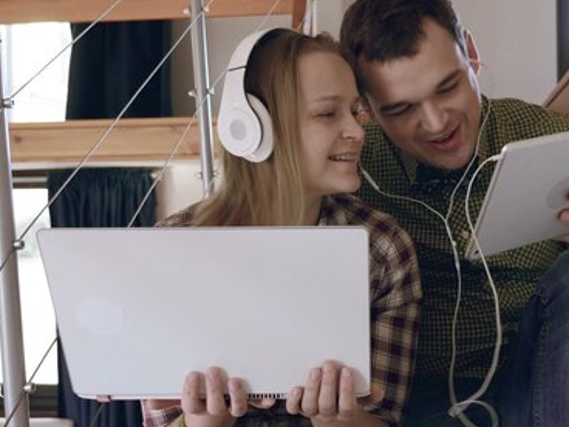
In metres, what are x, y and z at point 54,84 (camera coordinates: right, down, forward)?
(-1.00, -0.57, 3.81)

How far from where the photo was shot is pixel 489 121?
1209mm

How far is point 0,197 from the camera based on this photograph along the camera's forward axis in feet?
3.05

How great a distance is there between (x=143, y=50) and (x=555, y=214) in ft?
9.34

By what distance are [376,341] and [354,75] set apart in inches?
14.4

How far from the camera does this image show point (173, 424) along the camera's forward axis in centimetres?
98

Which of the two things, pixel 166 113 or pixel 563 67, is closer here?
pixel 563 67

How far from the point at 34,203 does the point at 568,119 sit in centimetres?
317

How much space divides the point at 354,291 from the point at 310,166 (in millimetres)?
315

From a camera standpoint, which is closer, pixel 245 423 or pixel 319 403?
pixel 319 403

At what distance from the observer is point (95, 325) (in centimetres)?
83

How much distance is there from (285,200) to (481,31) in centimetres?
176

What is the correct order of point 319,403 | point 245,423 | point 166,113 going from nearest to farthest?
1. point 319,403
2. point 245,423
3. point 166,113

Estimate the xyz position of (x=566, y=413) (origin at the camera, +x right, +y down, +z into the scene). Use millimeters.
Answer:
(281, 200, 839)

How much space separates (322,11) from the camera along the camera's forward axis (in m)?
2.15

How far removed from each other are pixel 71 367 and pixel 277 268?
24 centimetres

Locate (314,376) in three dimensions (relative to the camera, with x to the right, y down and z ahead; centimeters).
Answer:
(3, 15, 81)

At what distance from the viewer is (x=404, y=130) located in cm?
116

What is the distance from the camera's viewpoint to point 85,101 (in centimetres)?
350

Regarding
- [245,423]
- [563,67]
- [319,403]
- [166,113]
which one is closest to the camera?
[319,403]

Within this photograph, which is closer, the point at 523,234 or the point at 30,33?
the point at 523,234

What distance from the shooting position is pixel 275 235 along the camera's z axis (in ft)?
2.53

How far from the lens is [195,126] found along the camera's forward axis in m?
2.84
